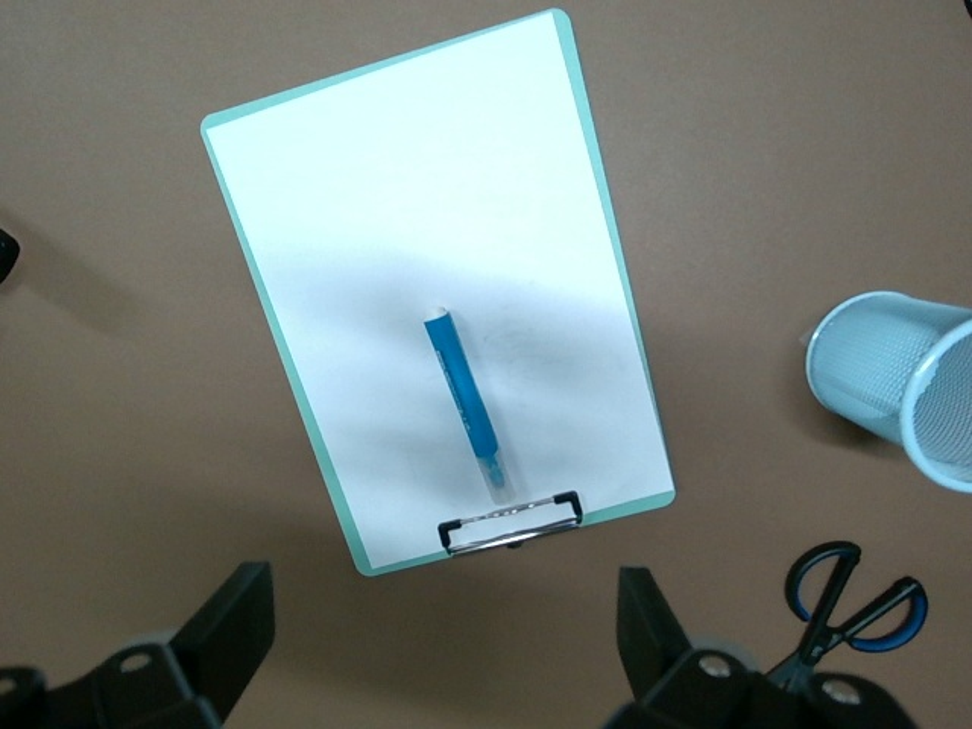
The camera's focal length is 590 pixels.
Prompt: How far do I need to slide sideways to line up with the clipboard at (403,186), in cm? No need to be exact.
Response: left: 4 cm

Prompt: With 15 cm more along my pointing direction, would I still be short of the clipboard? (Y/N)
Response: Y

Prompt: In gripper-forward terms, how far away is the blue marker from the tips, in cm? No need to be exact.
Response: roughly 20 cm

Prompt: Which way is the pale-blue cup from the gripper, left or right?
Response: right

Prompt: Which way must you shift to be aligned with the blue marker: left or right?
Response: left

